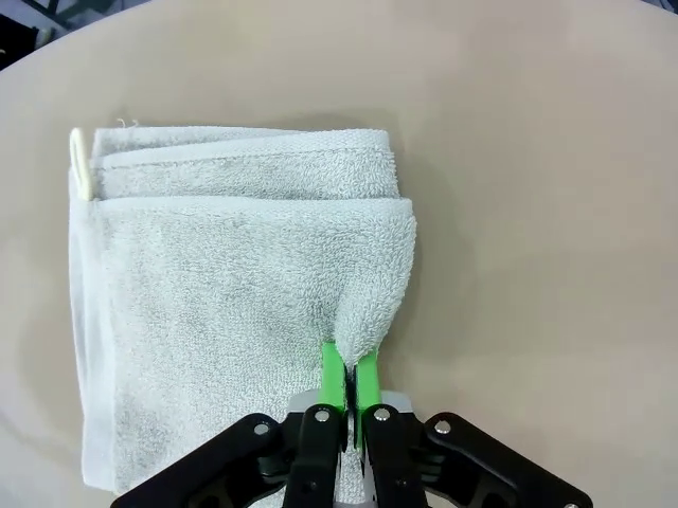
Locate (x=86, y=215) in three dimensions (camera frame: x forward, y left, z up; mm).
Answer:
(157, 124, 23)

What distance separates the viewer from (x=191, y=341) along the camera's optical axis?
0.15m

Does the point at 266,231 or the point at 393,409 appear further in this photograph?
the point at 266,231

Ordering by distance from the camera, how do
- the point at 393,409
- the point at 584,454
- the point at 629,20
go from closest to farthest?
the point at 393,409, the point at 629,20, the point at 584,454

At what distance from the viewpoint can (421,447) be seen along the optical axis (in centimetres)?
9.3

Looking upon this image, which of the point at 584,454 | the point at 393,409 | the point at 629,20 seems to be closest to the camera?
the point at 393,409

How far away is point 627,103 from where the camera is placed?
0.429 feet

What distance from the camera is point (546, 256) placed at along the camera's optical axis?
149 mm

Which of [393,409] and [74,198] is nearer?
[393,409]

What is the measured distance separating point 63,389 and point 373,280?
24.4cm

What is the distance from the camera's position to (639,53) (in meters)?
0.12

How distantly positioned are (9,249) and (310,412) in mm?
268

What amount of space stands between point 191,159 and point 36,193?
14.9cm

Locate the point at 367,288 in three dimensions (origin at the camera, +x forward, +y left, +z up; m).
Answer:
(0.135, -0.009, -0.009)

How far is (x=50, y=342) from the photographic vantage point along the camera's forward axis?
211mm

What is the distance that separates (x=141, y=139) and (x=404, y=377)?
6.69 inches

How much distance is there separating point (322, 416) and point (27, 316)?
253 millimetres

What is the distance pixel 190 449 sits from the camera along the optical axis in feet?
0.53

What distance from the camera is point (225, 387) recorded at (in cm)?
15.6

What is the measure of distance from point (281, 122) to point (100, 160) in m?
0.09

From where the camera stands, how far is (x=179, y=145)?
157 millimetres

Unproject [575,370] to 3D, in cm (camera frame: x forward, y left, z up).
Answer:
(15.2, -11.1, -5.1)
